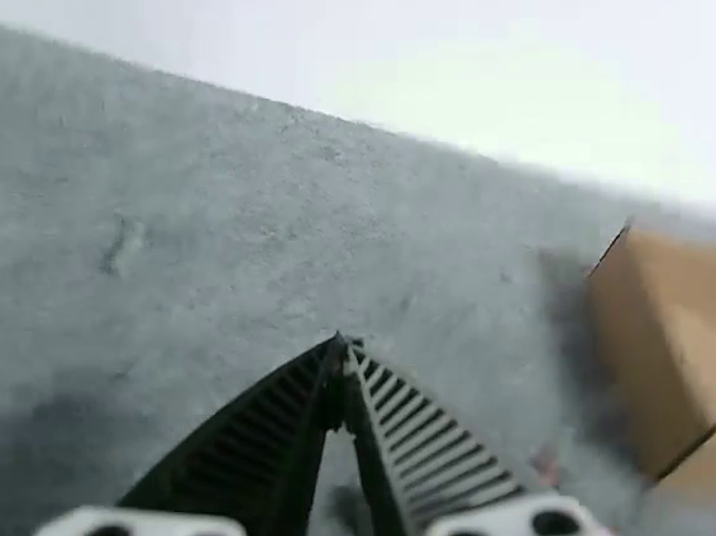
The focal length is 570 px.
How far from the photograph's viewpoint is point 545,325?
0.32 metres

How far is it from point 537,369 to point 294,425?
212 millimetres

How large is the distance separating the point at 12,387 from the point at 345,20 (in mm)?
313

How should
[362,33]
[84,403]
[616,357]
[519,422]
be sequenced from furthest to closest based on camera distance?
[362,33] → [616,357] → [519,422] → [84,403]

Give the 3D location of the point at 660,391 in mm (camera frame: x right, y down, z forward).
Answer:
(135, 55, 252)

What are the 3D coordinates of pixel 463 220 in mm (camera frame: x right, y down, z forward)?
(70, -32, 377)

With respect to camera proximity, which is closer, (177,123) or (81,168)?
(81,168)

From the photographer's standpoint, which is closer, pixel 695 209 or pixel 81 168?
pixel 81 168

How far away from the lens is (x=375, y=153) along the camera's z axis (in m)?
0.41

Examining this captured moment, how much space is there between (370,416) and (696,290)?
319 millimetres

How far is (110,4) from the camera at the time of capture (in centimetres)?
40.3

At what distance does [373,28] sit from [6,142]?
243 millimetres

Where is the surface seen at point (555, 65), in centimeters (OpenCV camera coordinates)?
(14.7, -15.1, 42.0)

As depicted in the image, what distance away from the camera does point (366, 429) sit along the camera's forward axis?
0.11 meters

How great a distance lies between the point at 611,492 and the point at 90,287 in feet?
0.79

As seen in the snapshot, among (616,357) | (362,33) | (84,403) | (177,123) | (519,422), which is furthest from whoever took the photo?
(362,33)

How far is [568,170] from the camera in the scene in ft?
1.56

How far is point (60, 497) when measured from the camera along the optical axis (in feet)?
0.62

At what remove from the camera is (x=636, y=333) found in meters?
0.28

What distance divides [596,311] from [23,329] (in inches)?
11.42

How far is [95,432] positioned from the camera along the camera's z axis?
0.21m

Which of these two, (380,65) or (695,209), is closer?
(380,65)

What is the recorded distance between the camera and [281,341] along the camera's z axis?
0.26m
